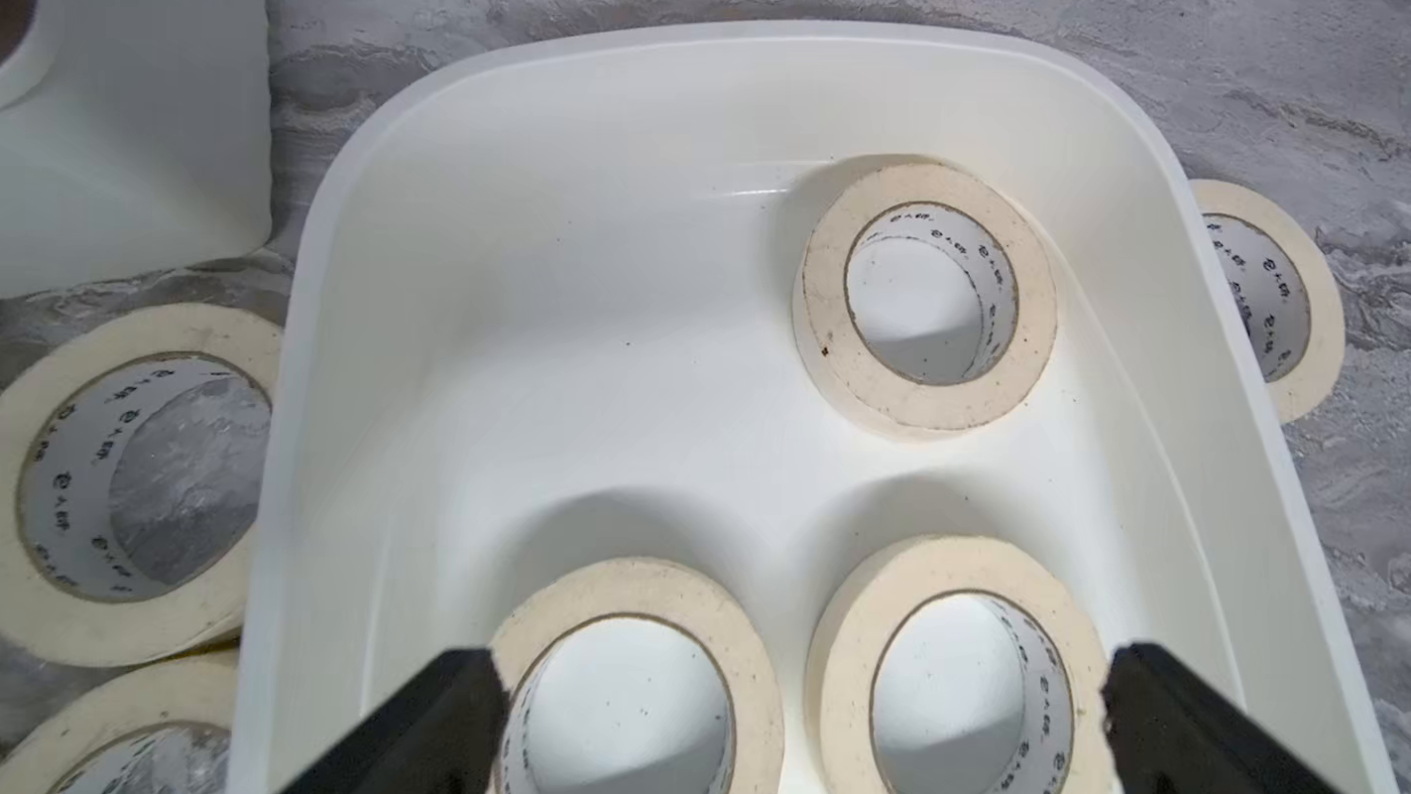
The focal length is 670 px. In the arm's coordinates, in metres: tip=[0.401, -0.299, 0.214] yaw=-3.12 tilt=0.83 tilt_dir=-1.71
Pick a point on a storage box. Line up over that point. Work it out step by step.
Storage box: pixel (527, 371)
Spot straight below the gripper: (730, 614)
Offset right in the image ≈ -0.091 m
Offset up in the image ≈ 0.092 m
Image right, in the arm's axes = (cos(yaw), sin(yaw)) = (cos(-3.12), sin(-3.12)) = (-1.000, -0.022)
Image up, in the arm's axes = (-sin(yaw), cos(yaw)) = (0.022, -1.000)
Move = offset right * image right + offset up * image up = -0.091 * (-1.000, -0.022) + 0.092 * (0.022, -1.000) = (0.093, -0.090) m
Goal = tip + move = (0.401, -0.299) + (0.093, -0.090) = (0.494, -0.389) m
Length of the move = sqrt(0.093^2 + (-0.090)^2) = 0.129 m
Already lined up (within 0.02 m)? 0.129 >= 0.02, so no
